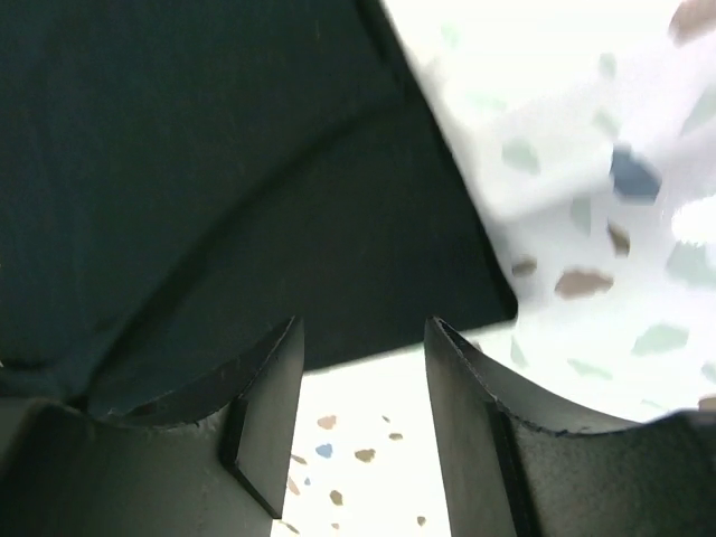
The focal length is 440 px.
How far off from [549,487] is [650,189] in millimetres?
133

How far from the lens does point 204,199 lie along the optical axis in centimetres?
25.2

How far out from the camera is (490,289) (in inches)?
7.50

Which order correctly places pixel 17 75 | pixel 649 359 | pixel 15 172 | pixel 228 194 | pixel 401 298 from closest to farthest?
pixel 649 359, pixel 401 298, pixel 228 194, pixel 17 75, pixel 15 172

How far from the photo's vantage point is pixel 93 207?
1.004 feet

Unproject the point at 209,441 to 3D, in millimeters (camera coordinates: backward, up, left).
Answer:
(-63, -24, 22)

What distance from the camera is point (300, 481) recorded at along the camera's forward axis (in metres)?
0.317

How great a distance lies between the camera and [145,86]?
24.0cm

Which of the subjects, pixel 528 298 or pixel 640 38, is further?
pixel 528 298

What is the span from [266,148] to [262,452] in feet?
0.535

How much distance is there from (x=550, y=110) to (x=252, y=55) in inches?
5.29

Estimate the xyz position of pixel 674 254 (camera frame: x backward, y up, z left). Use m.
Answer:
(-0.154, 0.007, -0.109)

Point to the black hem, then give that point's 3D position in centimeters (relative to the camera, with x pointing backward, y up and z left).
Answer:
[336, 224], at (-21.6, 2.5, 1.5)

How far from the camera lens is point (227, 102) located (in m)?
0.218

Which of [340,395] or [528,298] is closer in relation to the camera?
[528,298]

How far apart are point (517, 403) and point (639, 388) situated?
13.3 cm

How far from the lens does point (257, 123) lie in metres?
0.215

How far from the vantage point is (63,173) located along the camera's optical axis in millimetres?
307
